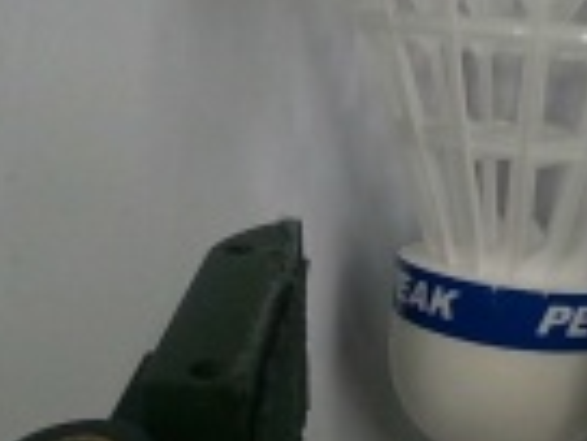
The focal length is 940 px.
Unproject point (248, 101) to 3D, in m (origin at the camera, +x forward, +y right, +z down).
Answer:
(0.130, -0.006, -0.016)

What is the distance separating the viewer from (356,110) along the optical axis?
0.128 m

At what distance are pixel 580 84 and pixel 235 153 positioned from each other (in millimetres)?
55

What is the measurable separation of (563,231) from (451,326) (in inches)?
0.59

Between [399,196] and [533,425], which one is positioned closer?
[533,425]

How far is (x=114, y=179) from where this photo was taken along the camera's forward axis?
5.19 inches

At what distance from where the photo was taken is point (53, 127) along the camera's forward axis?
13.4 cm

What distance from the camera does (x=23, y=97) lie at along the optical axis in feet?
0.444

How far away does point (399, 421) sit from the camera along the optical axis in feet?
0.398

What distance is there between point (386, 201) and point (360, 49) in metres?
0.021

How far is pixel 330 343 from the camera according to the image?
12.4 cm

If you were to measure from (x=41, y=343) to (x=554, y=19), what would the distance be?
0.269ft

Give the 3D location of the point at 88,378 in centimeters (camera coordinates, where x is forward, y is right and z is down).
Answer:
(12.9, -2.7, 2.1)

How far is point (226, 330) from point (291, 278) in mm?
14

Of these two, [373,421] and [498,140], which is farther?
[373,421]

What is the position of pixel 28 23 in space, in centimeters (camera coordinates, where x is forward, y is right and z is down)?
(13.7, -3.7, -2.7)

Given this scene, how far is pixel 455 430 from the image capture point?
0.328 ft

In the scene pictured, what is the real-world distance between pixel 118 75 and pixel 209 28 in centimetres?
1.4

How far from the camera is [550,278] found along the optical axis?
0.093 m

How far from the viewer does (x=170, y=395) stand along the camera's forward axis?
0.227ft
